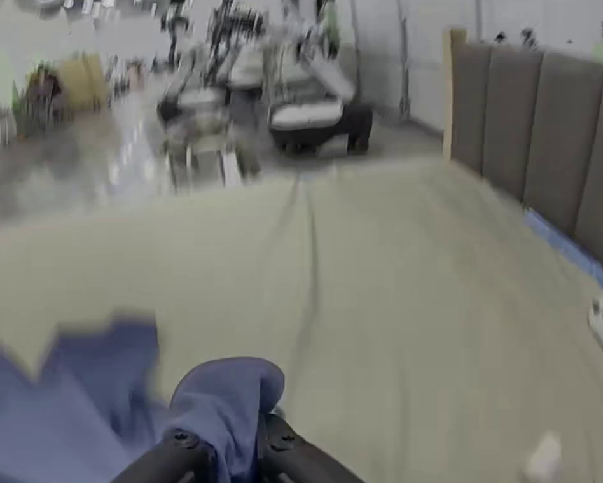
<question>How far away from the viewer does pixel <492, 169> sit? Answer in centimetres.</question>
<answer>about 83.2 cm</answer>
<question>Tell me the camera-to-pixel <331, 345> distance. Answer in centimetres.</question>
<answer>about 43.3 cm</answer>
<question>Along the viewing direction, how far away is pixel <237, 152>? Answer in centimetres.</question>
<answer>about 141.1 cm</answer>
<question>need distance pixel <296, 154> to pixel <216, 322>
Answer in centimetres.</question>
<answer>about 205.7 cm</answer>
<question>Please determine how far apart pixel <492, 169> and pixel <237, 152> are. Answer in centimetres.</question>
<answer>about 94.9 cm</answer>
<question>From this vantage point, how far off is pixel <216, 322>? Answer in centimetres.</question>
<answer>about 47.3 cm</answer>
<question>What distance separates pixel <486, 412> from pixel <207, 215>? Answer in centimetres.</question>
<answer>about 64.3 cm</answer>
